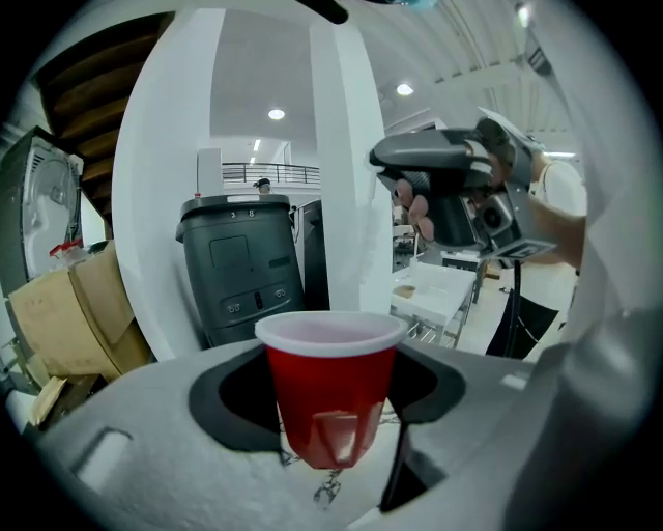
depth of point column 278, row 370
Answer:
approx. 6.2 cm
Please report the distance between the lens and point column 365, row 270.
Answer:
approx. 58.3 cm
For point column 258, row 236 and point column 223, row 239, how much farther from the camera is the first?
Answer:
approx. 9.3 cm
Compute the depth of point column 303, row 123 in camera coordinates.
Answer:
approx. 389.1 cm
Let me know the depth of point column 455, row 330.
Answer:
approx. 116.4 cm
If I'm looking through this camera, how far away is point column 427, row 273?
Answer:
approx. 103.0 cm
